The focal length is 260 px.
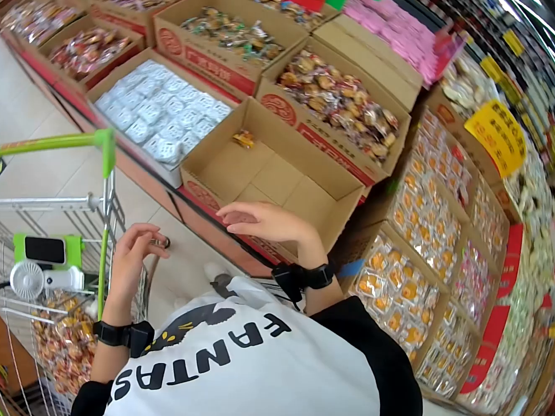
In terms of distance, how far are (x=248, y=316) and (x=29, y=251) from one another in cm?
66.5

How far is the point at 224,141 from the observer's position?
0.715 m

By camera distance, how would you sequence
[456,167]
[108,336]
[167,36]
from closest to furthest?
[108,336] < [167,36] < [456,167]

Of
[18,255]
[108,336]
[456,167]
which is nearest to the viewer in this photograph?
[108,336]

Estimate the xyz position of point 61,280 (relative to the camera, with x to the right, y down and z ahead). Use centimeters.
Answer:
(-49.8, 17.5, 42.4)

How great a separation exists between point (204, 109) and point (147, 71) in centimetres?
24.8

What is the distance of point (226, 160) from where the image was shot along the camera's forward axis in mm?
720

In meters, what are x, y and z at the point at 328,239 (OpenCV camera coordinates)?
(0.128, 0.077, 0.630)

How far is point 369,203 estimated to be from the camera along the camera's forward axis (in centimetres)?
76.1

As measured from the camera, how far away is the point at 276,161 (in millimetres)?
762

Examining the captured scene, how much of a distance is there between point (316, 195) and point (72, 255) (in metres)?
0.715

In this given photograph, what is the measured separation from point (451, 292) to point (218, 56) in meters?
0.977

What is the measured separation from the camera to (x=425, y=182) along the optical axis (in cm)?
72.8

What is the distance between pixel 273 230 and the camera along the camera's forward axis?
36.6 centimetres

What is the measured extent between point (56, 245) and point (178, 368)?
1.774 ft

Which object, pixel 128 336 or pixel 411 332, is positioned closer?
pixel 128 336

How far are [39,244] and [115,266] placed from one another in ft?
1.345

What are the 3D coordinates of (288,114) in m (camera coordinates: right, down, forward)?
(0.033, -0.230, 0.610)

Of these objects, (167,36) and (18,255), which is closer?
(18,255)

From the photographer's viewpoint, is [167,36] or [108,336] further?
[167,36]

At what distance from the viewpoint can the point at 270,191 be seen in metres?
0.747

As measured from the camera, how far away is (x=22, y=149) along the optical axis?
1.000ft

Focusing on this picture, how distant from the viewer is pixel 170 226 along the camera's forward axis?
1267mm
